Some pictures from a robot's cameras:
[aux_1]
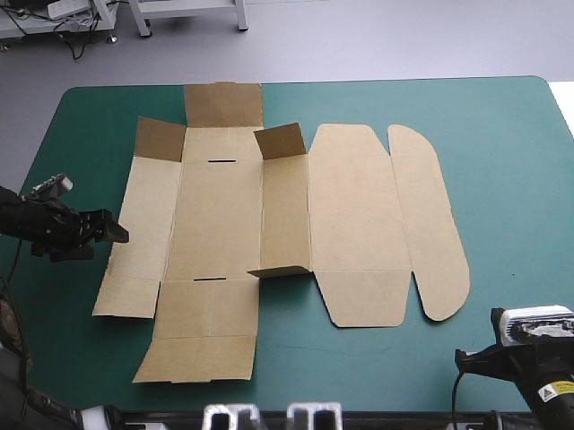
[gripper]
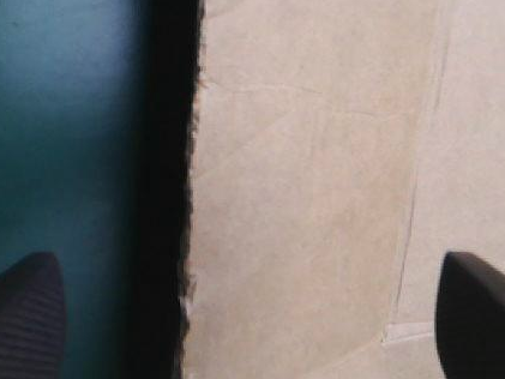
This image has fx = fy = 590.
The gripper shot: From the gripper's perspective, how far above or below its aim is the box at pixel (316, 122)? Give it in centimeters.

1.1 centimetres up

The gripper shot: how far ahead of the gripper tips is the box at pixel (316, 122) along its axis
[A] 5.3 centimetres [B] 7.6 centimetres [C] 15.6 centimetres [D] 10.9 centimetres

[B] 7.6 centimetres

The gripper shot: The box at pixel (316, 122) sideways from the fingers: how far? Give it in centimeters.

2.0 centimetres right

